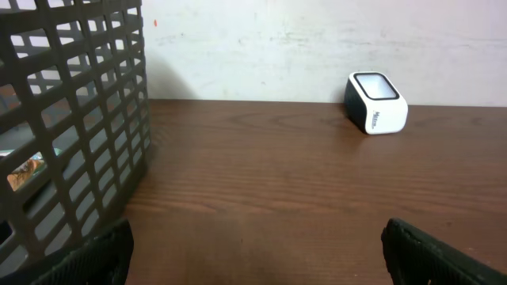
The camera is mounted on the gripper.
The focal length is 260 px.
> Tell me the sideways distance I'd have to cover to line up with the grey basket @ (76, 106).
left: 14.3 cm
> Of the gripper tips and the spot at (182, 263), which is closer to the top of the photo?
the gripper tips
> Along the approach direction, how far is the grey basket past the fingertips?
12.6 cm
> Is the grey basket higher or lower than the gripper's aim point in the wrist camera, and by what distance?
up: 0.8 cm
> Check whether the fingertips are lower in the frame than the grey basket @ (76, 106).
yes
